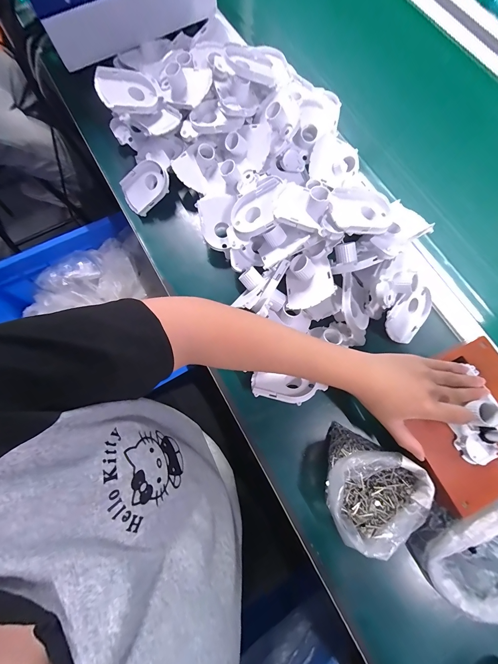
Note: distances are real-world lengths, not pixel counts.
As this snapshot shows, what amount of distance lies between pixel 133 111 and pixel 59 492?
1.663 ft

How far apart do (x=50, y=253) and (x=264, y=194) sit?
20.56 inches

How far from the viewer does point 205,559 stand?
0.254 metres

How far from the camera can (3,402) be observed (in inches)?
6.11

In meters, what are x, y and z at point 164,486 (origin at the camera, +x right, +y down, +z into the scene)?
(-0.078, 0.143, 0.247)

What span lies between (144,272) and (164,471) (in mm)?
494

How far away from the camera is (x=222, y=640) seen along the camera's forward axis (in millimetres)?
217

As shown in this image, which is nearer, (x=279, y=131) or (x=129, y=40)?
(x=279, y=131)

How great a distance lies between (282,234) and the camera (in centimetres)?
37.0

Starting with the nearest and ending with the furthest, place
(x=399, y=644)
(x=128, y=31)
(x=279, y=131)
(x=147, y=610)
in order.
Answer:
(x=147, y=610)
(x=399, y=644)
(x=279, y=131)
(x=128, y=31)

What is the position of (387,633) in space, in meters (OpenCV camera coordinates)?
(0.165, 0.358, 0.317)

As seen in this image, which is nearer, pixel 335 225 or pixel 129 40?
pixel 335 225

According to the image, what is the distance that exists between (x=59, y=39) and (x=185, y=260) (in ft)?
1.410

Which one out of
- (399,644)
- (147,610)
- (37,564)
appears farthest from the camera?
(399,644)

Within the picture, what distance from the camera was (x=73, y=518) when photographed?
0.186m

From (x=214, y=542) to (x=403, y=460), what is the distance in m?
0.227

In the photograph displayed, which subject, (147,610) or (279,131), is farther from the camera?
(279,131)

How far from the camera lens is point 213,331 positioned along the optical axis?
0.936ft

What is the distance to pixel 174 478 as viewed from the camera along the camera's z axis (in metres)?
0.261

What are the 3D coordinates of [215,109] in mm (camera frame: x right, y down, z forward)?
(-55, -361, 433)

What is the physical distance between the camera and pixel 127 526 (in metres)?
0.213

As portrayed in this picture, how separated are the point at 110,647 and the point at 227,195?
482mm

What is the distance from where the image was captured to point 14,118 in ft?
2.221
